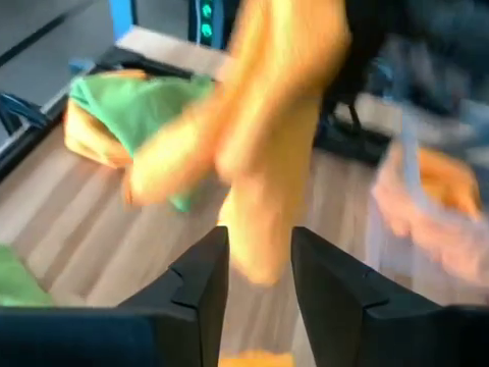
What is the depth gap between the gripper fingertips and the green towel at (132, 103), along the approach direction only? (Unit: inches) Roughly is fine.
Looks like 13 in.
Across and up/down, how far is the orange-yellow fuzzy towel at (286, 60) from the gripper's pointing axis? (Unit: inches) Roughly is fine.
It's 1 in right and 2 in up.
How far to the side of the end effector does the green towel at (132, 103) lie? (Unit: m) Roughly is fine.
My estimate is 0.14 m left.
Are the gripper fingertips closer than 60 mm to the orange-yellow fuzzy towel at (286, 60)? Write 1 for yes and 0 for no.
0
